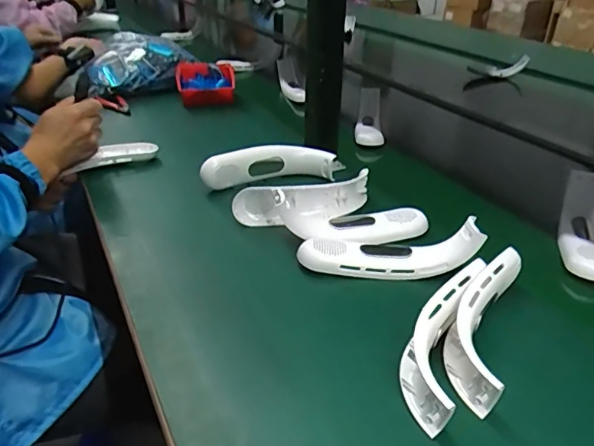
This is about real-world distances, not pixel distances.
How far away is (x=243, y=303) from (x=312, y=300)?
7.5 cm

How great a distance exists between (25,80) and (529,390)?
103.3 cm

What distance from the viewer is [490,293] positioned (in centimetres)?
45.9

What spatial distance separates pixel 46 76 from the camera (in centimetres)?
103.4

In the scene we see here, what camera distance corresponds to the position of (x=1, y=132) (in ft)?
3.620

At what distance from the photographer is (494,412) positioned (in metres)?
0.397

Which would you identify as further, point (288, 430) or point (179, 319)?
point (179, 319)

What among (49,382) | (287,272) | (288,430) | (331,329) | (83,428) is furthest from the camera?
(83,428)

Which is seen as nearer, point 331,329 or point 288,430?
point 288,430

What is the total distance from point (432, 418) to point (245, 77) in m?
1.239

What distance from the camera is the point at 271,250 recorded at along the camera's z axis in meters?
0.588

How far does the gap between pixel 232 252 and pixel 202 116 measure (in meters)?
0.536

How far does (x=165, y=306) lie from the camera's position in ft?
1.640

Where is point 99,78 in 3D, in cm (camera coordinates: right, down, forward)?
(-43.2, -31.5, 105.9)

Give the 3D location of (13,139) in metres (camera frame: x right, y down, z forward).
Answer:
(-0.657, -0.194, 1.122)

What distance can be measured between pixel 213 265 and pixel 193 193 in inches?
7.70

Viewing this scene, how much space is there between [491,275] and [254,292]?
246 mm

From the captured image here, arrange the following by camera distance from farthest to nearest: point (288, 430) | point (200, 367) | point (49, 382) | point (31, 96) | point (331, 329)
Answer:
1. point (31, 96)
2. point (49, 382)
3. point (331, 329)
4. point (200, 367)
5. point (288, 430)

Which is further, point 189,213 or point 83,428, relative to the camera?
point 83,428

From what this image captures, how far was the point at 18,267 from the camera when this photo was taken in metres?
0.722

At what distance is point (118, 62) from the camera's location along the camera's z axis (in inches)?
45.41

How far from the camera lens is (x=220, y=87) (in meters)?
1.077

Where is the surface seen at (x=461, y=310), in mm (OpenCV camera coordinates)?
(145, 77, 427)
